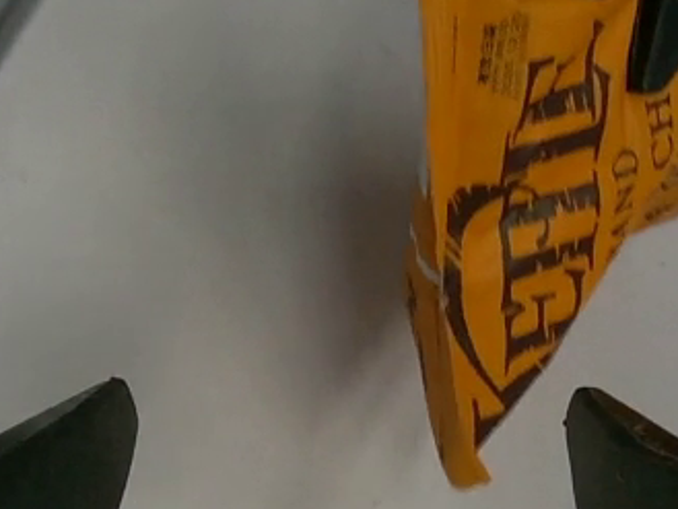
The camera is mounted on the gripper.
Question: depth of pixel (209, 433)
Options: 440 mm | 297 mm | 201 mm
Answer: 297 mm

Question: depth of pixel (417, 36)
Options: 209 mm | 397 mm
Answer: 397 mm

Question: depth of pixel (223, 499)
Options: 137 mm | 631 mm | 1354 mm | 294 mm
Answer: 294 mm

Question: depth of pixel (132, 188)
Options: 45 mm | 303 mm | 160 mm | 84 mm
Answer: 303 mm

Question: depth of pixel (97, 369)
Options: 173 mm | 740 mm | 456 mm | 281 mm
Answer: 281 mm

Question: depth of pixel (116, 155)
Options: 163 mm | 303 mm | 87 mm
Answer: 303 mm

